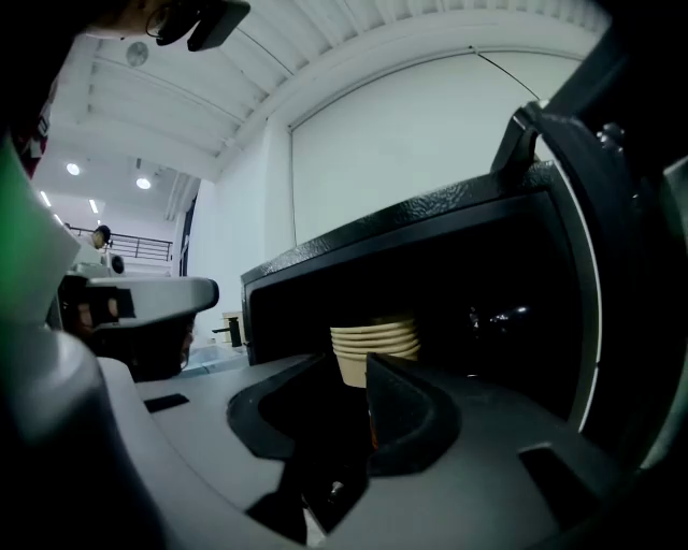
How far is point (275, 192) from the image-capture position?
987 millimetres

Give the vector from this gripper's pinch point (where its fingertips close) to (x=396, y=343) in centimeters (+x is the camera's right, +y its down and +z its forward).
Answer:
(4.8, 0.3, 1.4)

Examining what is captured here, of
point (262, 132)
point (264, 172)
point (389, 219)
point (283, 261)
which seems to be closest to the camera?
point (389, 219)

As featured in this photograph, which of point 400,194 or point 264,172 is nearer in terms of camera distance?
point 400,194

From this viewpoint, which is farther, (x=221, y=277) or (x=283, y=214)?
(x=221, y=277)

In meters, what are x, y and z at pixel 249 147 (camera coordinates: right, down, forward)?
(-0.928, -1.226, 1.215)

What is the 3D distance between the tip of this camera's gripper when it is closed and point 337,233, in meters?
0.09

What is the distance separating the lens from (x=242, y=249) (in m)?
1.02

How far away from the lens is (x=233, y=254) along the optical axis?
1.09 meters

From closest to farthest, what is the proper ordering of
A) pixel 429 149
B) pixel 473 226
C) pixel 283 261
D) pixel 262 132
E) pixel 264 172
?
pixel 473 226 < pixel 283 261 < pixel 429 149 < pixel 264 172 < pixel 262 132

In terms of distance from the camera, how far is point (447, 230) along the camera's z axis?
0.297ft

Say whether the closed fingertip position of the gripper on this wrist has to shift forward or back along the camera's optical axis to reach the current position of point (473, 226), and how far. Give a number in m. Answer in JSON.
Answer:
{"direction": "back", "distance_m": 0.024}

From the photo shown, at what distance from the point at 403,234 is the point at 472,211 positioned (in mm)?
47

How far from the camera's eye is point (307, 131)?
108.7 centimetres

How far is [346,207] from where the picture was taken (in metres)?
0.85

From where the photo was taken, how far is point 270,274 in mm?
192

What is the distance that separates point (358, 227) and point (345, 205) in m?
0.80

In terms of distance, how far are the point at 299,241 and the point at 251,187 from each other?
2.008 feet

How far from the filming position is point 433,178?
0.62m

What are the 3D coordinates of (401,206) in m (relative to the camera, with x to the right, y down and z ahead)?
(0.040, -0.047, 0.108)

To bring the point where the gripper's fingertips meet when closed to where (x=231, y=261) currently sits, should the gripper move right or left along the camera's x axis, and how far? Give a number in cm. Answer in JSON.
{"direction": "left", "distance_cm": 87.0}

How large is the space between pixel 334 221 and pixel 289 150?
0.90 m

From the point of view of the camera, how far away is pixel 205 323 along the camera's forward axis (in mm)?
1406

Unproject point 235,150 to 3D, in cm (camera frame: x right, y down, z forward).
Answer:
(-122.6, -137.7, 136.1)

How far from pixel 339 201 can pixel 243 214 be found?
0.75 m

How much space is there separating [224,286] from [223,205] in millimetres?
848
